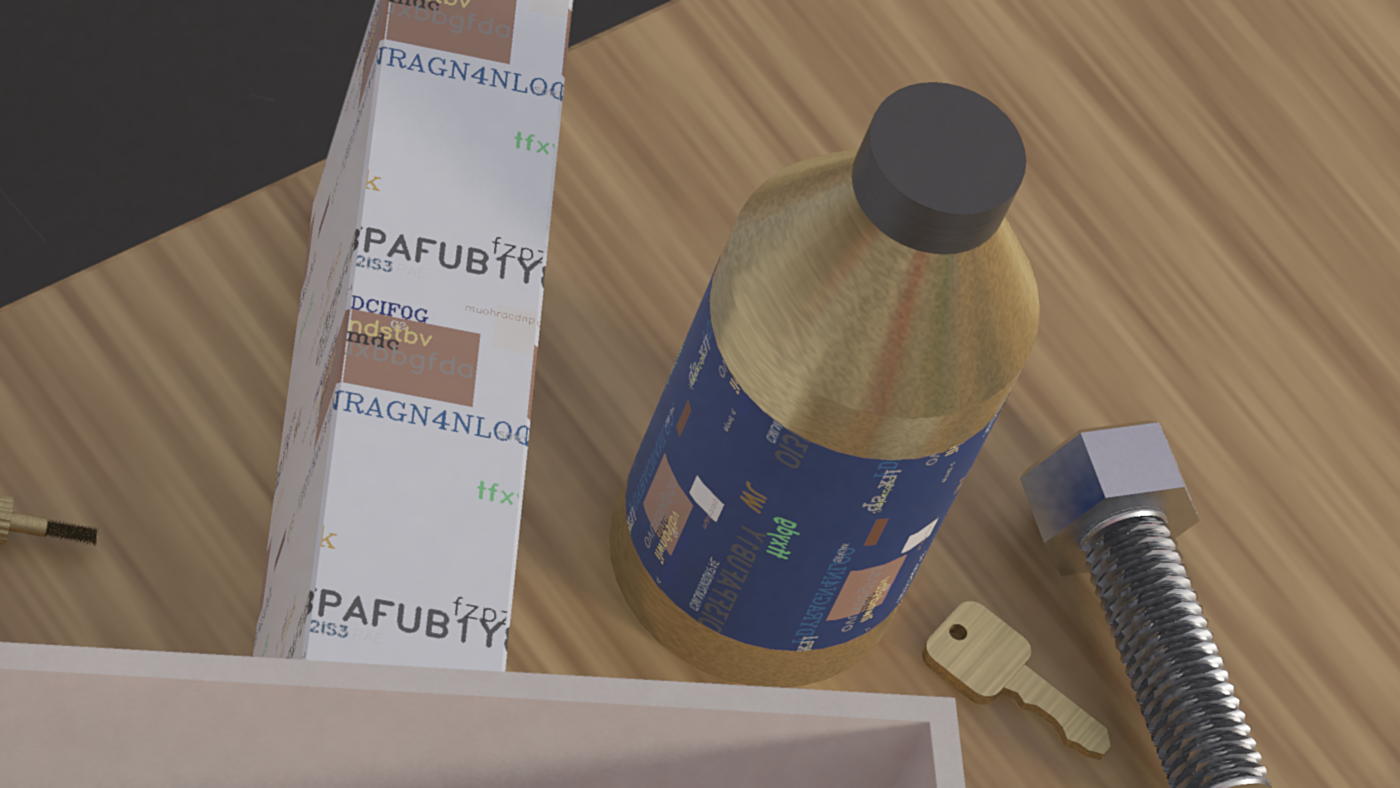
Depth reading at the key at (1006, 673)? Use a full sentence.

The z-distance from the camera to the key at (1006, 673) is 107.7 cm.

What is the direct line distance between the key at (1006, 673) and the surface at (456, 395)? Use a full sentence.

The distance separating the key at (1006, 673) and the surface at (456, 395) is roughly 15.8 cm.

How far away does the bolt at (1146, 593) sit from the point where this was shot? Use a full sentence.

In this image, the depth of the bolt at (1146, 593) is roughly 107.4 cm.

Say how far the bolt at (1146, 593) is from the bottle at (831, 395). Use a full sentence.

From the bolt at (1146, 593) to the bottle at (831, 395) it is 12.0 cm.

In this picture, how far from the camera is the bottle at (831, 395)? Use a full sentence.

The distance between the lens and the bottle at (831, 395) is 98.2 cm.

Which of these is closer to the viewer: the surface at (322, 139) or the surface at (385, 204)? Use a full sentence.

Weighing the surface at (322, 139) against the surface at (385, 204) for camera distance, the nearer is the surface at (385, 204).

Of the two, the surface at (372, 318) and the surface at (1154, 310), which is closest to the camera? Use a full sentence.

Between the surface at (1154, 310) and the surface at (372, 318), the nearer to the camera turns out to be the surface at (372, 318).

What's the length of the vector from the surface at (372, 318) to the surface at (322, 139)? Use a full sentence.

A straight line from the surface at (372, 318) to the surface at (322, 139) would be 122.2 cm long.

